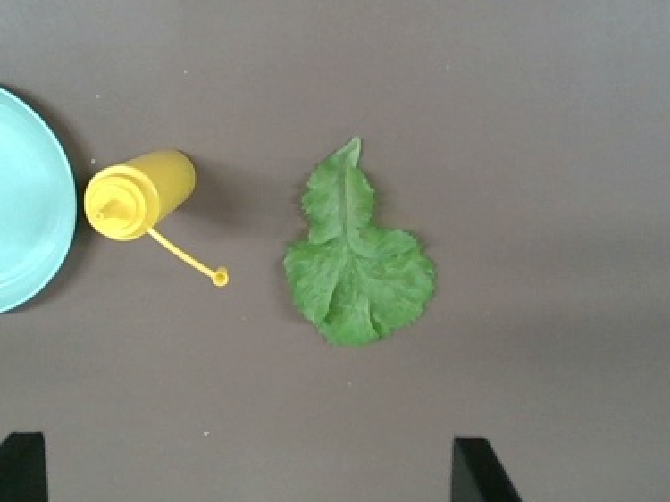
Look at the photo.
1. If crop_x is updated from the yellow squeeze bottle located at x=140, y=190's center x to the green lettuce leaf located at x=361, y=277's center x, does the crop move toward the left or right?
right
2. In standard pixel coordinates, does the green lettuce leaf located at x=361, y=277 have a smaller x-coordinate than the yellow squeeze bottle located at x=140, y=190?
no
